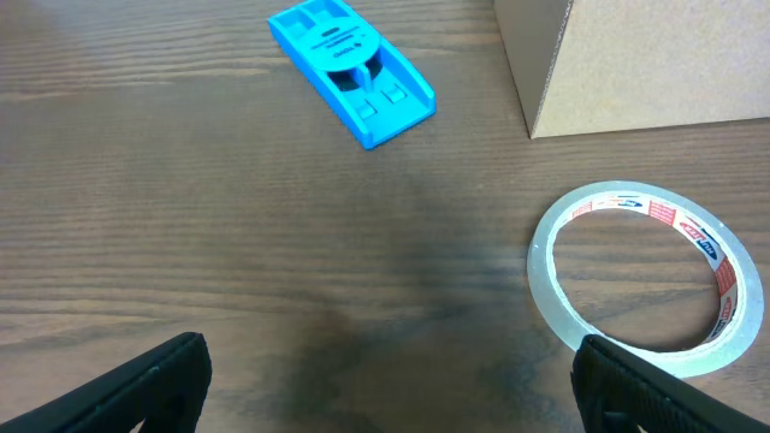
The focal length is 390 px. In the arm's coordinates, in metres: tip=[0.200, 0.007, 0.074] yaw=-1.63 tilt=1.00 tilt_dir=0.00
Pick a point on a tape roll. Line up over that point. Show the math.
Tape roll: pixel (632, 196)
Going straight down, the gripper lands at: (404, 396)
Error right in the image ≈ 0.116 m
Error up in the image ≈ 0.089 m
Image right, in the arm's axes = (cos(yaw), sin(yaw)) = (cos(-1.63), sin(-1.63)) = (-0.059, -0.998)
Image up, in the arm's axes = (-sin(yaw), cos(yaw)) = (0.998, -0.059)
Move = error right · image right + error up · image up = 0.116 · (-0.059, -0.998) + 0.089 · (0.998, -0.059) = (0.082, -0.121) m
New position = tip + move = (0.200, 0.007) + (0.082, -0.121) = (0.282, -0.114) m
Length of the move = √(0.082² + (-0.121)²) = 0.146 m
Lined up before moving (within 0.02 m)? 0.146 ≥ 0.02, so no
